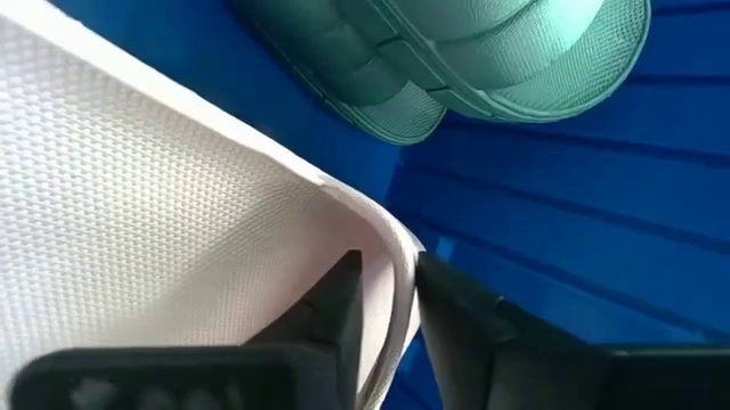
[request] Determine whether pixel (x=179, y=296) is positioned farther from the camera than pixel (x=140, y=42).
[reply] No.
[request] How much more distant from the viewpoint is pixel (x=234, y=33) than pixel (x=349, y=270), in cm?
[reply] About 7.2 centimetres.
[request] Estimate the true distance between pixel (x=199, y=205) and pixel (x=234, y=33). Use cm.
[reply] About 9.3 centimetres.
